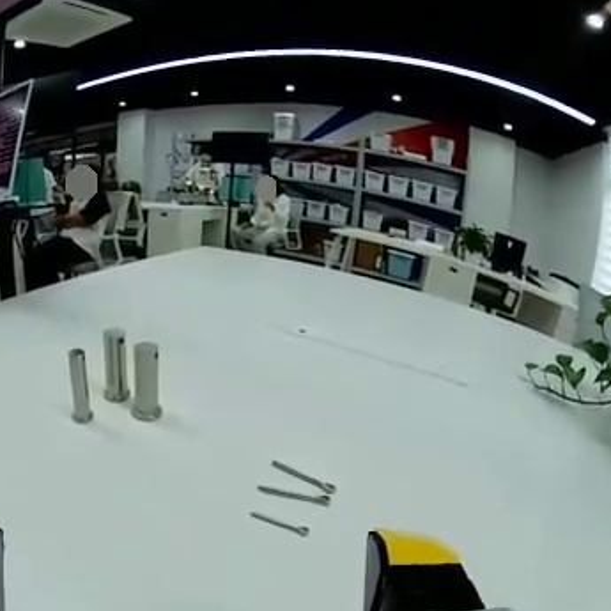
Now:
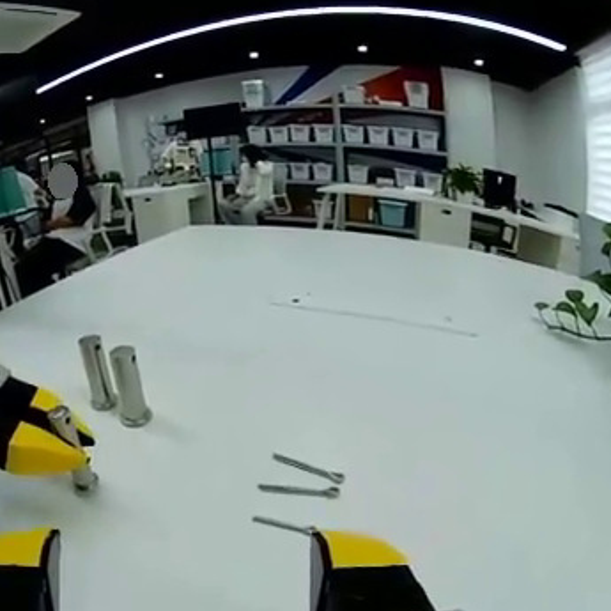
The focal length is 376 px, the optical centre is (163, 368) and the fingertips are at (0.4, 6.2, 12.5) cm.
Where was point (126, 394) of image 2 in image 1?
[141, 388]
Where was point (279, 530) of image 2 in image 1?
[274, 527]
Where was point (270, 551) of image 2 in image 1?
[264, 546]
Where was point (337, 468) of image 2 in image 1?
[329, 480]
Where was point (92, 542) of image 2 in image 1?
[92, 522]
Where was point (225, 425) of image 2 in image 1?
[230, 430]
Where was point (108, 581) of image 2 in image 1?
[108, 558]
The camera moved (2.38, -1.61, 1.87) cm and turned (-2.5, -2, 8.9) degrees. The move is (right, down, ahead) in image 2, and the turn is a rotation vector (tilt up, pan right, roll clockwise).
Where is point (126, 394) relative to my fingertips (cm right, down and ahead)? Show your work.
Match in image 1: (141, 388)
Lens distortion: small
Without the rotation = (141, 388) rotated by (2.5, 2, -8.9) degrees = (156, 374)
Parallax in x = 156 - 126 = 30 px
Pixels from centre = 156 - 163 = -7 px
Depth = (focal length * move right - pixels from centre * move ahead) / parallax = (376 * 2.38 - (-7) * 1.87) / 30 = (894.88 - (-13.09)) / 30 = 907.97 / 30 = 30.3 cm
Right of the camera = (x - centre x) * depth / focal length = (126 - 163) * 30.3 / 376 = -3.0 cm
Down from the camera = (y - centre y) * depth / focal length = (394 - 368) * 30.3 / 376 = 2.1 cm
Offset = (right, down, depth) - fingertips = (-3.0, 2.1, 30.3) - (0.4, 6.2, 12.5) = (-3.4, -4.1, 17.8) cm
Between the fingers? no
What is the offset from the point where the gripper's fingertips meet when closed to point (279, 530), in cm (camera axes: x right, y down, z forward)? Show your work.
Match in image 1: (274, 527)
Lens distortion: noticeable, but triangulation still works here
Without the rotation = (274, 527) rotated by (2.5, 2, -8.9) degrees = (308, 490)
Parallax in y = 490 - 530 = -40 px
Pixels from centre = 490 - 368 = 122 px
Depth = (focal length * move down - pixels from centre * move ahead) / parallax = (376 * (-1.61) - 122 * 1.87) / (-40) = (-605.36 - 228.14) / (-40) = -833.5 / (-40) = 20.8 cm
Right of the camera: about 7.1 cm
Down from the camera: about 10.0 cm
Offset = (right, down, depth) - fingertips = (7.1, 10.0, 20.8) - (0.4, 6.2, 12.5) = (6.7, 3.8, 8.3) cm
Between the fingers? no
